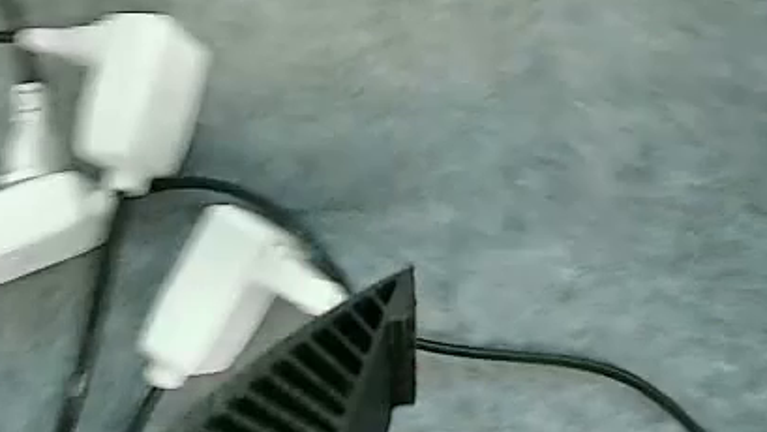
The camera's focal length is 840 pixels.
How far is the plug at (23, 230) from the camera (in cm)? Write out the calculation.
Actual span ≈ 3.0 cm
Opposite edges: (7, 186), (38, 269)
Span in pixels = √((38 − 7)² + (269 − 186)²) = 89 px
Depth = focal length × actual span / span in pixels = 840 × 3.0 / 89 = 28.3 cm
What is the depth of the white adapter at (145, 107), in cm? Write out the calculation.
Actual span ≈ 5.2 cm
Opposite edges: (99, 22), (177, 167)
Span in pixels = √((177 − 99)² + (167 − 22)²) = 165 px
Depth = focal length × actual span / span in pixels = 840 × 5.2 / 165 = 26.5 cm
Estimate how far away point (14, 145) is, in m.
0.275
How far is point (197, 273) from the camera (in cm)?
24.4
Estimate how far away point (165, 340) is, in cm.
24.2
